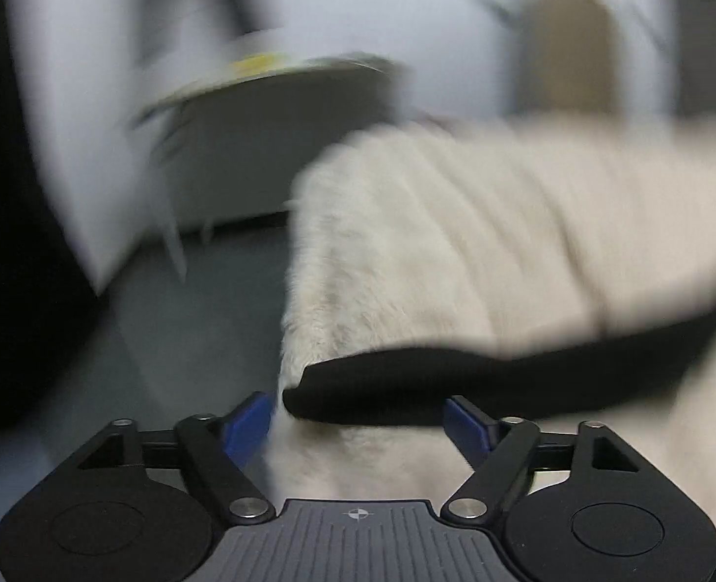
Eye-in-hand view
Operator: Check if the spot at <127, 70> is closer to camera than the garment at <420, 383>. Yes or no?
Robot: No.
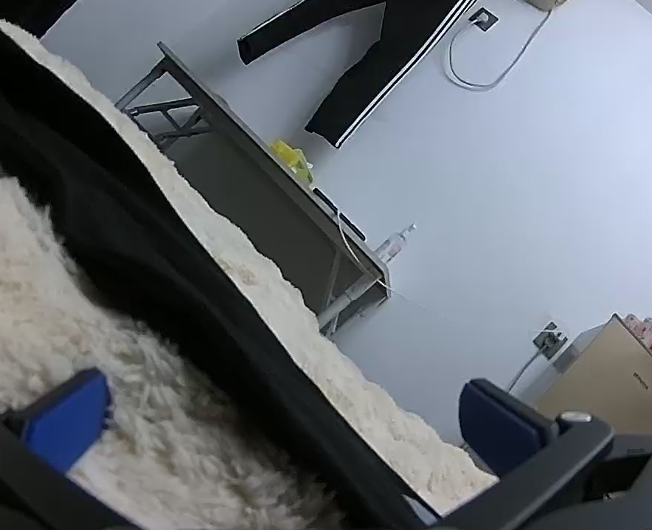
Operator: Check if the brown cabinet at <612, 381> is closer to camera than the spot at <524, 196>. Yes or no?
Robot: Yes.
